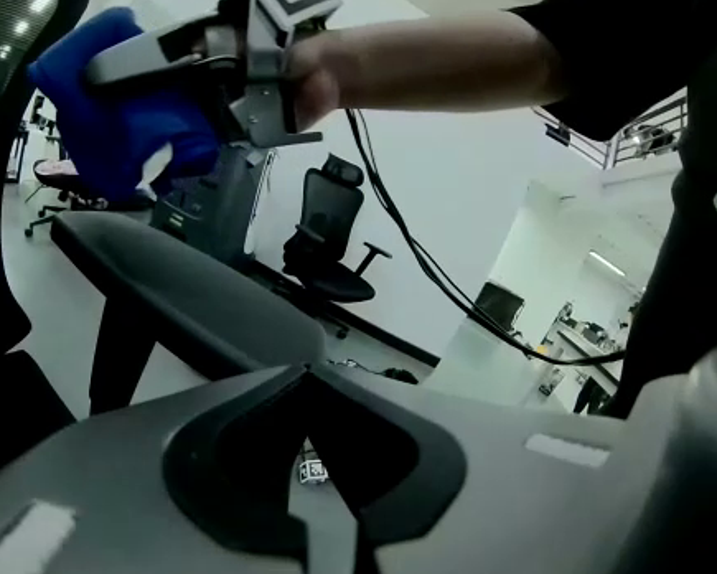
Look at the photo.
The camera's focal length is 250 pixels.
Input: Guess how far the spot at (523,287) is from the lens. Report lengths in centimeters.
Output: approx. 411.2 cm
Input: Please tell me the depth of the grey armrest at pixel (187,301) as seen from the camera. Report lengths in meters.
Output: approx. 0.130 m
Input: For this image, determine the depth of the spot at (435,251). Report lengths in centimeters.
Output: approx. 190.3 cm
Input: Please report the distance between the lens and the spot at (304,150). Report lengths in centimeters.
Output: approx. 165.7 cm
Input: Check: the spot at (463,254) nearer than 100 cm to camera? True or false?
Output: false
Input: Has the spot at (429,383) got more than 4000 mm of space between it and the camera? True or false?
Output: false
